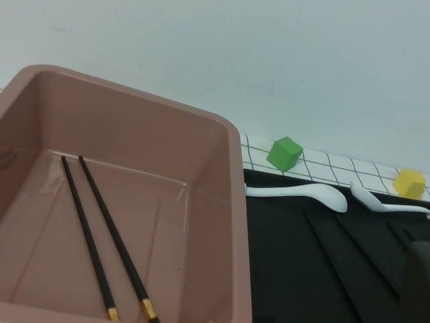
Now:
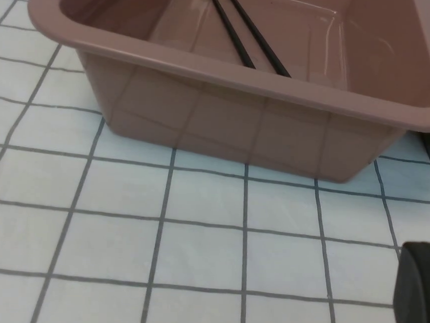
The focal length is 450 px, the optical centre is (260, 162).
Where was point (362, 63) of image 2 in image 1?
[197, 246]
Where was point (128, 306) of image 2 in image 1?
out of view
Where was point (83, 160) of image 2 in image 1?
out of view
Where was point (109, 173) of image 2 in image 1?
out of view
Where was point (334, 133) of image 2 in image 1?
out of view
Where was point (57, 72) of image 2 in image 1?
out of view
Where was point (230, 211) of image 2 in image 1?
out of view
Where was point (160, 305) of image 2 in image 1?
out of view
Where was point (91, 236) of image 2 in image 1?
out of view
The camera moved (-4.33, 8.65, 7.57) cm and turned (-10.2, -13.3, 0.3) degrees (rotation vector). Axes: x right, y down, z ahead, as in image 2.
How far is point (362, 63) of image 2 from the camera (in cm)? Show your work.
In image 1: (197, 246)
Lens distortion: small
With the camera's turn undone = (197, 246) rotated by (10.2, 13.3, -0.3) degrees = (303, 164)
Parallax in y = 164 - 63 = 101 px
Pixels from centre = 164 - 162 = 2 px
Depth = (focal length * move down - pixels from centre * move ahead) / parallax = (450 * 8.65 - 2 * 7.57) / 101 = (3892.5 - 15.14) / 101 = 3877.36 / 101 = 38.4 cm
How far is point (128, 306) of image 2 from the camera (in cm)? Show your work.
In image 1: out of view, so can't triangulate
Depth by eye ~ 22.2 cm
